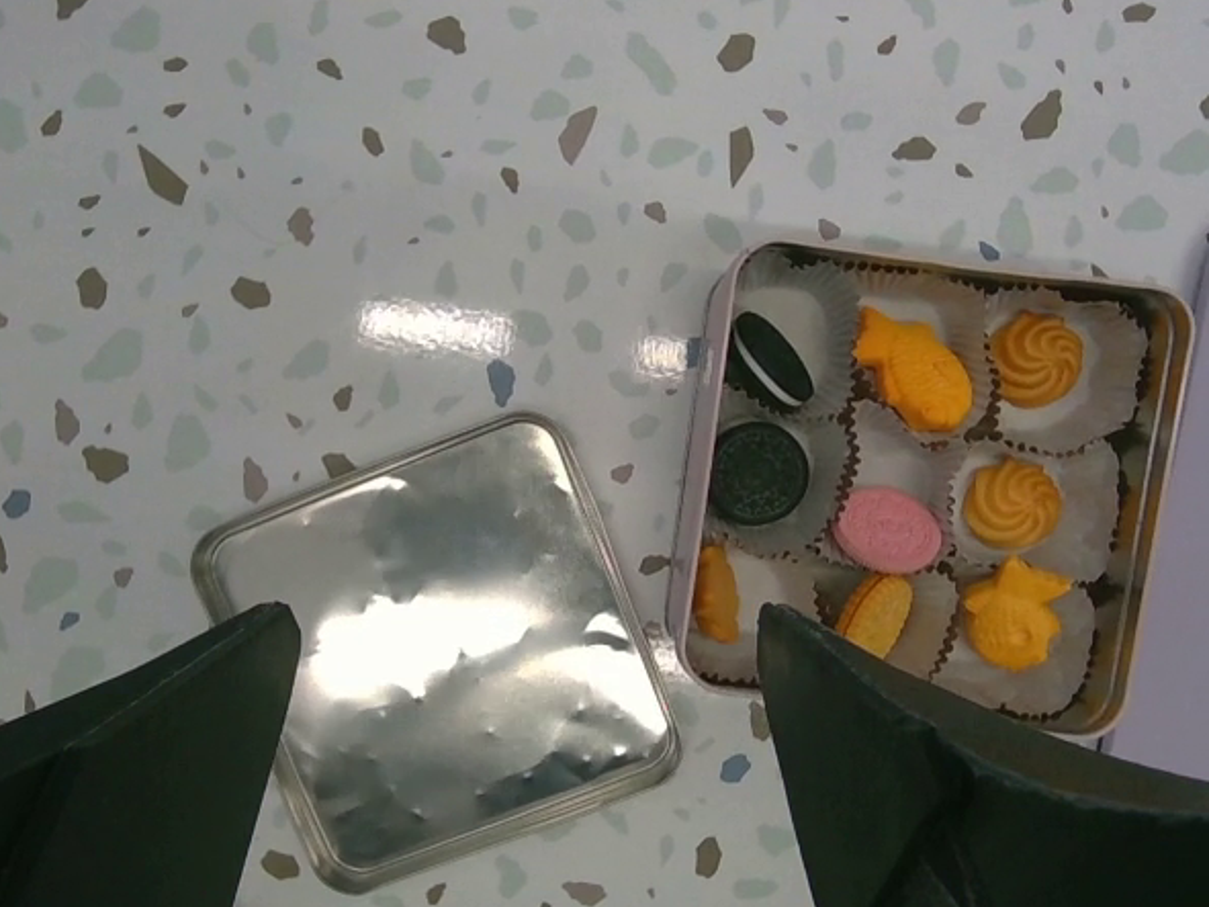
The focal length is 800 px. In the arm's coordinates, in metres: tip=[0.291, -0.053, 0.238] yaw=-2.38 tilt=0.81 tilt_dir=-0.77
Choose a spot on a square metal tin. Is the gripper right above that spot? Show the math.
Square metal tin: at (479, 697)
Going straight down, the gripper lands at: (563, 526)
Gap right in the picture ≈ -0.040 m
Gap up in the picture ≈ -0.081 m
Picture right, in the arm's axes = (cos(yaw), sin(yaw)) = (cos(-2.38), sin(-2.38)) = (-0.724, -0.690)
Picture up, in the arm's axes = (-sin(yaw), cos(yaw)) = (0.690, -0.724)
Move = gap right × picture right + gap up × picture up = -0.040 × (-0.724, -0.690) + (-0.081) × (0.690, -0.724) = (-0.027, 0.086) m
Goal = tip + move = (0.291, -0.053) + (-0.027, 0.086) = (0.264, 0.033) m
Distance to move = √((-0.027)² + 0.086²) = 0.090 m
Lined up (within 0.02 m)? 0.090 ≥ 0.02, so no
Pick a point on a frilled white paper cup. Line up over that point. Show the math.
Frilled white paper cup: at (1097, 404)
Going straight down, the gripper lands at: (563, 526)
Gap right in the picture ≈ 0.232 m
Gap up in the picture ≈ 0.056 m
Picture right, in the arm's axes = (cos(yaw), sin(yaw)) = (cos(-2.38), sin(-2.38)) = (-0.724, -0.690)
Picture up, in the arm's axes = (-sin(yaw), cos(yaw)) = (0.690, -0.724)
Move = gap right × picture right + gap up × picture up = 0.232 × (-0.724, -0.690) + 0.056 × (0.690, -0.724) = (-0.129, -0.201) m
Goal = tip + move = (0.291, -0.053) + (-0.129, -0.201) = (0.162, -0.254) m
Distance to move = √((-0.129)² + (-0.201)²) = 0.239 m
Lined up to begin with (within 0.02 m)? 0.239 ≥ 0.02, so no
